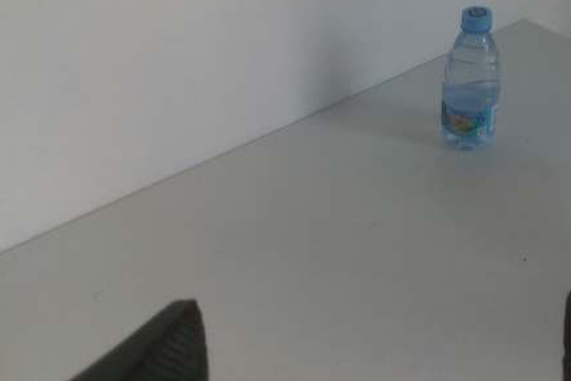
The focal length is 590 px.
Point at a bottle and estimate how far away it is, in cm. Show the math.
Pixel: (471, 71)
Edges: (471, 7), (471, 149)
Size in the image = 149 - 7 = 142 px
Physical size: about 16.6 cm
Distance from the camera = focal length * physical size / size in the image = 590 * 16.6 / 142 = 69.0 cm
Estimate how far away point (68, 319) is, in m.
0.579
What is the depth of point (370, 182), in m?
0.702
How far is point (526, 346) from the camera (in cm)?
51.6
